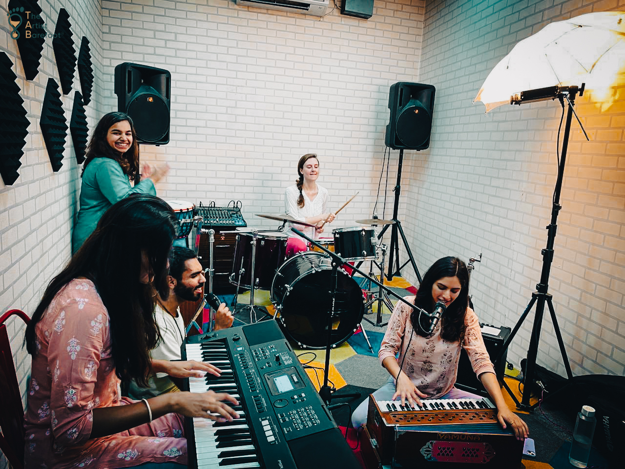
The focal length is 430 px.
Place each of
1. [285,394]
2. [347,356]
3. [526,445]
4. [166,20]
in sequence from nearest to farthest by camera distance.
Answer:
[285,394] < [526,445] < [347,356] < [166,20]

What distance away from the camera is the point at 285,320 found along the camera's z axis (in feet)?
11.2

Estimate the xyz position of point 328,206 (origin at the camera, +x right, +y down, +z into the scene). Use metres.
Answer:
(0.20, -0.34, 5.34)

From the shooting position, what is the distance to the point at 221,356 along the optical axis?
1705mm

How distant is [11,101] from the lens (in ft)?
5.29

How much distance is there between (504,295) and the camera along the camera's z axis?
12.1 feet

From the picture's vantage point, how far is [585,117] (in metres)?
2.94

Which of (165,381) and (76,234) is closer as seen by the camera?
(165,381)

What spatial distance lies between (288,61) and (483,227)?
2.86 metres

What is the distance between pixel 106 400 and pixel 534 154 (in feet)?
10.9

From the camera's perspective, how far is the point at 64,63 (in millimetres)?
2535

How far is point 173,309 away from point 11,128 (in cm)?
104

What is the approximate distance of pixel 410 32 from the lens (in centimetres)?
527

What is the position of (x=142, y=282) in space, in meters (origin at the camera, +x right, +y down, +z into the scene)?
(-0.52, 0.14, 1.31)

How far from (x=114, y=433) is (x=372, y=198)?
183 inches

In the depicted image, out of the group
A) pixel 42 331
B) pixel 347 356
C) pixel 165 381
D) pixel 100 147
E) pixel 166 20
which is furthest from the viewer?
pixel 166 20

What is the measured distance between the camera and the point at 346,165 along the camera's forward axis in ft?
17.7

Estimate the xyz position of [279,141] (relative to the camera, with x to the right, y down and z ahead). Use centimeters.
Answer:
(-39, -111, 514)

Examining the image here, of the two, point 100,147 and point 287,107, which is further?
point 287,107

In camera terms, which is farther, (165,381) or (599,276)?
(599,276)

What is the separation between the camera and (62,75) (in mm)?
2535

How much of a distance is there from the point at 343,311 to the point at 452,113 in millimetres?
2511

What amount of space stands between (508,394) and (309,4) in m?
4.25
